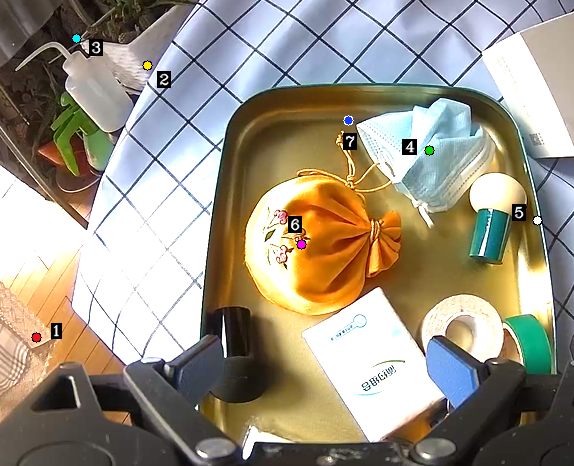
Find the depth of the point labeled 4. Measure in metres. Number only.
0.210
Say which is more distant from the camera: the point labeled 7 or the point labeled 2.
point labeled 2
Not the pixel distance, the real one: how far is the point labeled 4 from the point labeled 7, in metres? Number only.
0.079
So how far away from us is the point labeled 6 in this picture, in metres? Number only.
0.195
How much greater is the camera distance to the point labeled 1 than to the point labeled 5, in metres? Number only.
0.380
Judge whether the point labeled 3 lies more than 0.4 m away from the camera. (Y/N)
Y
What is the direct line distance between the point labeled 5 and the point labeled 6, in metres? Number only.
0.145
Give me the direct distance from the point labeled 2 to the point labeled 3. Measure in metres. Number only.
0.415
